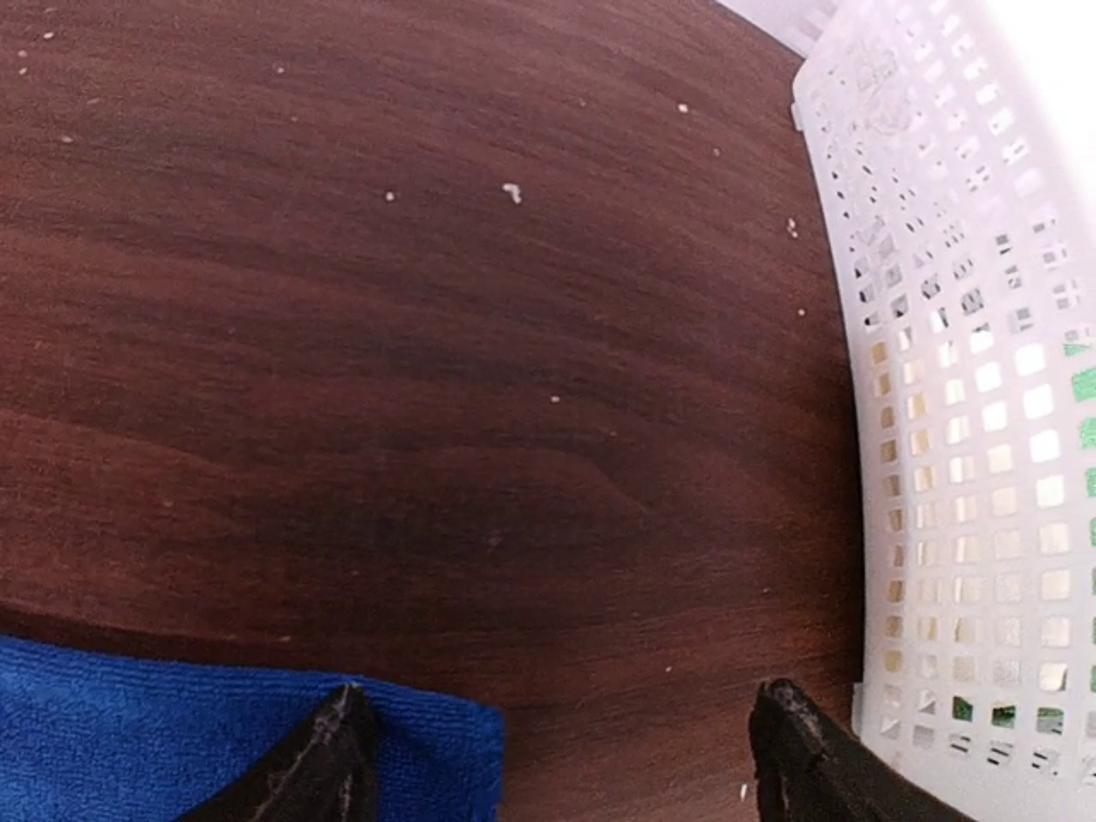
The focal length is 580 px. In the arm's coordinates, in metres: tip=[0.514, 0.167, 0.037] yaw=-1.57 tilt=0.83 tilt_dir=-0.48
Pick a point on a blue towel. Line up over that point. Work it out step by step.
Blue towel: pixel (108, 737)
Where the gripper would land: (518, 697)
Error right in the picture ~ -0.083 m
Error up in the picture ~ -0.010 m
Picture right, in the arm's axes = (cos(yaw), sin(yaw)) = (cos(-1.57), sin(-1.57)) = (0.001, -1.000)
Picture up, in the arm's axes = (-sin(yaw), cos(yaw)) = (1.000, 0.001)
Move = error right * picture right + error up * picture up = -0.083 * (0.001, -1.000) + (-0.010) * (1.000, 0.001) = (-0.010, 0.083) m
New position = tip + move = (0.514, 0.167) + (-0.010, 0.083) = (0.504, 0.250) m
Distance to move = sqrt((-0.010)**2 + 0.083**2) = 0.084 m
Lined up before the move (within 0.02 m)? 0.084 >= 0.02, so no
